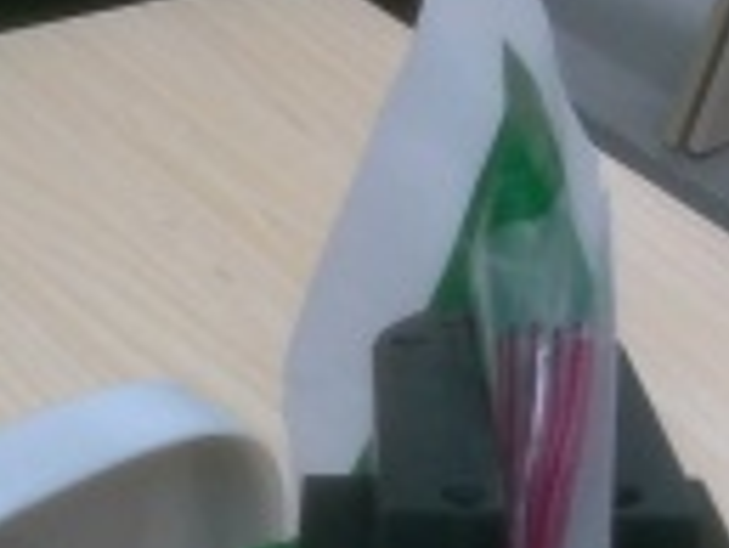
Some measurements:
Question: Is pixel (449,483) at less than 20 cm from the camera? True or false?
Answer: true

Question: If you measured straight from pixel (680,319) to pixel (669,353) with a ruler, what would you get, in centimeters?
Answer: approximately 2.3 cm

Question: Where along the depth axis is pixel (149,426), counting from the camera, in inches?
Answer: approximately 5.3 in

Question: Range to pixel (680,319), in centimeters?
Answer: approximately 47.0 cm

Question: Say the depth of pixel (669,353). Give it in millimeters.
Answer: approximately 452 mm

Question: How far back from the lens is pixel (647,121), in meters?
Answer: approximately 1.948 m

